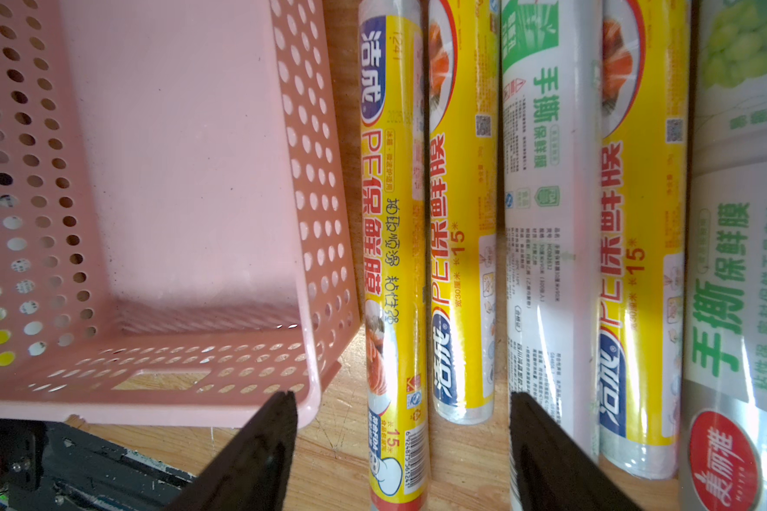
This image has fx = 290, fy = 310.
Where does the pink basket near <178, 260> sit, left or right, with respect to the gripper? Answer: left
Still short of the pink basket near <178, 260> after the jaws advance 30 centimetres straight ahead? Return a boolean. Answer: false
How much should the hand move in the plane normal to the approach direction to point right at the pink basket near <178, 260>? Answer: left 19.6 centimetres, down 3.2 centimetres
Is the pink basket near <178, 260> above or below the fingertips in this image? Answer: above
